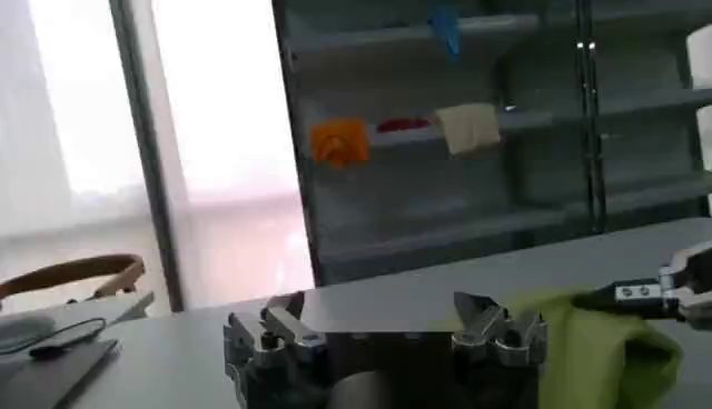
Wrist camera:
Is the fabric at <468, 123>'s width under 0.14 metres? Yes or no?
no
